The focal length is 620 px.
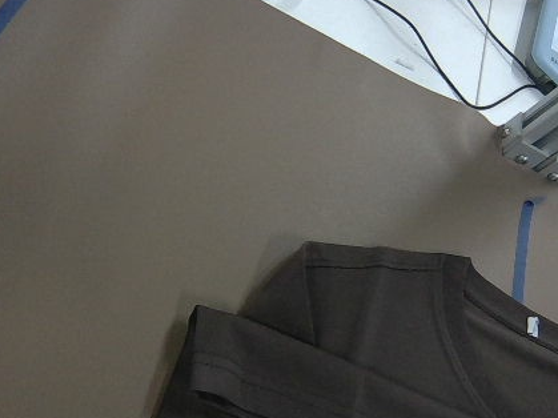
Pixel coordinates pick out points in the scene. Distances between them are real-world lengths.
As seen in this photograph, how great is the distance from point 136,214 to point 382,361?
0.583 ft

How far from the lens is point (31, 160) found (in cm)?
35.6

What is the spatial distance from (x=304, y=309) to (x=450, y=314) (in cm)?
11.1

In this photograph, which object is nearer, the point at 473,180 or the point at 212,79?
the point at 212,79

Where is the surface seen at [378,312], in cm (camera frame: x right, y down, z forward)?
(6.5, 6.7, 40.3)

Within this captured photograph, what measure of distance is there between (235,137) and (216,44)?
0.078 meters

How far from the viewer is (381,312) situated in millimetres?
404

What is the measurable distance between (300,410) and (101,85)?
0.235 metres

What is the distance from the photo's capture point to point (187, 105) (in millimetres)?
415

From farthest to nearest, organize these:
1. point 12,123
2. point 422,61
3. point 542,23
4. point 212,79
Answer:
point 542,23
point 422,61
point 212,79
point 12,123

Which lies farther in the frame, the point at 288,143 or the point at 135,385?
the point at 288,143

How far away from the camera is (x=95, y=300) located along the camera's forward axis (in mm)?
337

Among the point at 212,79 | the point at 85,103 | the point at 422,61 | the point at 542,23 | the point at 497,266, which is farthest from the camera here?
the point at 542,23

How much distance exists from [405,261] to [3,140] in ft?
0.879

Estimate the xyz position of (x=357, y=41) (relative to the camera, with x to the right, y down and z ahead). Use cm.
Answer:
(8.4, -17.9, 66.7)

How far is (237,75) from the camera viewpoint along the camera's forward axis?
443mm

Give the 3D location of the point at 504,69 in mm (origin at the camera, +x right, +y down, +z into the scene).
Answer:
(268, -166, 743)

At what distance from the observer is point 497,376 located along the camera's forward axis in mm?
418

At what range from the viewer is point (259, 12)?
0.479m

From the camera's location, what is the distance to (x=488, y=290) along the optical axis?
44.7 cm

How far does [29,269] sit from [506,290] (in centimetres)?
32.6

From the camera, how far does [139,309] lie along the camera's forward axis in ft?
1.128

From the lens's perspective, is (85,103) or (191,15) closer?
(85,103)
